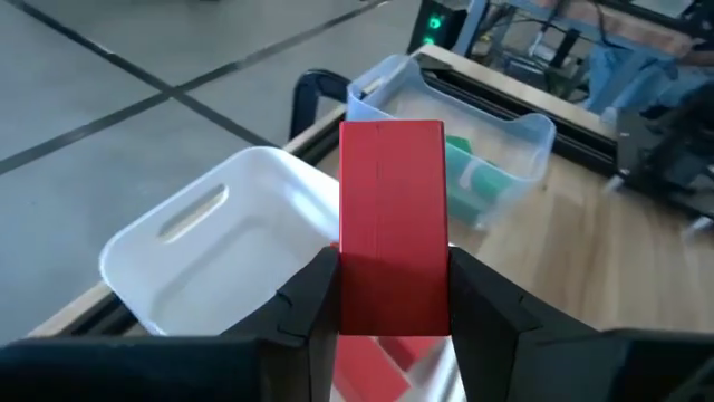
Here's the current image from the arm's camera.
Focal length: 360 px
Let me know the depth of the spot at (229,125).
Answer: 73.9 in
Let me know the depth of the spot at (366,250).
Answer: 3.9 in
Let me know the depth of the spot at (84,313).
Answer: 8.9 in
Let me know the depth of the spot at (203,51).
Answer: 91.6 in
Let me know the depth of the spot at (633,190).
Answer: 18.6 in
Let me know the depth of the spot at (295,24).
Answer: 114.2 in
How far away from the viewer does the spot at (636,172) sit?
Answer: 18.1 in
